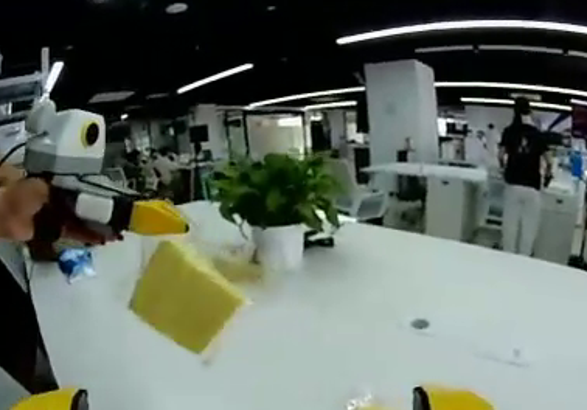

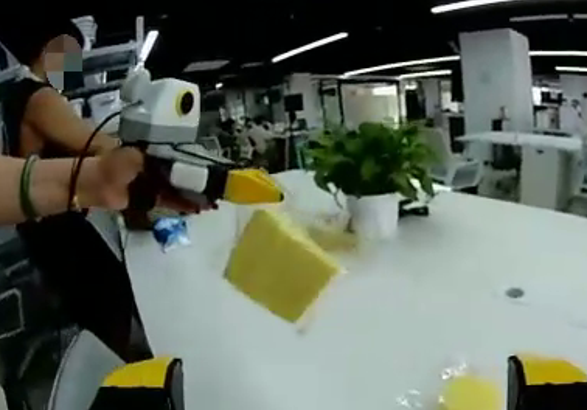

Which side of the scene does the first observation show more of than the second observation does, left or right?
right

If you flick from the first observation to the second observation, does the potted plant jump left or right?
right

